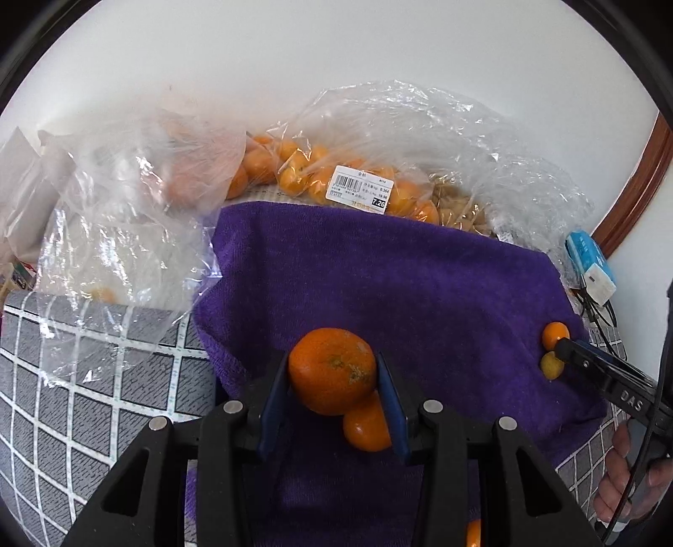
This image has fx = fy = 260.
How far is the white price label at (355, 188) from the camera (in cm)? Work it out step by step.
Physical size ≈ 5.7 cm
Edges: (329, 180), (389, 198)
Apparent size = √((389 − 329)² + (198 − 180)²) = 63 px
Depth = focal length × physical size ÷ apparent size = 260 × 5.7 ÷ 63 = 23.5 cm
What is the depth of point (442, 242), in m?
0.202
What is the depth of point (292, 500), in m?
0.099
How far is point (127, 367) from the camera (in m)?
0.116
